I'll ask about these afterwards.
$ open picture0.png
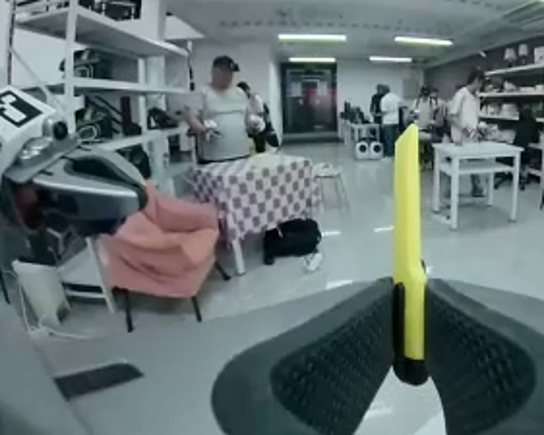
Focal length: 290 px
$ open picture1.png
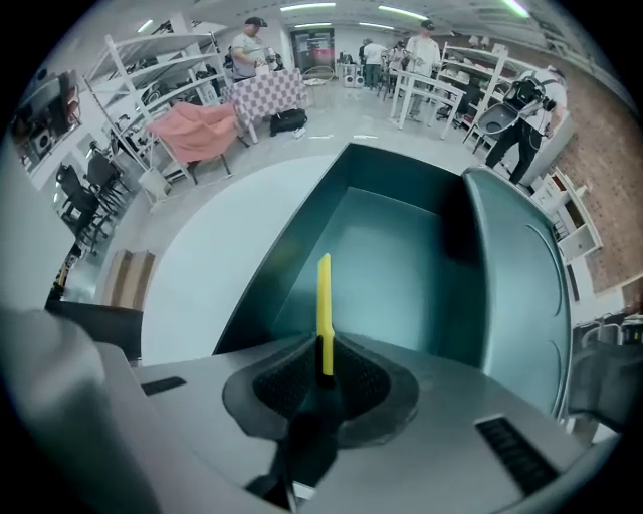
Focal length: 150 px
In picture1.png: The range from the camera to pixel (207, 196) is 1.40 m.
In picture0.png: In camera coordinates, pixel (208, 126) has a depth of 2.88 m.
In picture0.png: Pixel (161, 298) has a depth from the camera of 2.59 m.
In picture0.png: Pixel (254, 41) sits 6.98 m from the camera.
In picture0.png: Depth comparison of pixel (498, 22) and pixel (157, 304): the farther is pixel (498, 22).
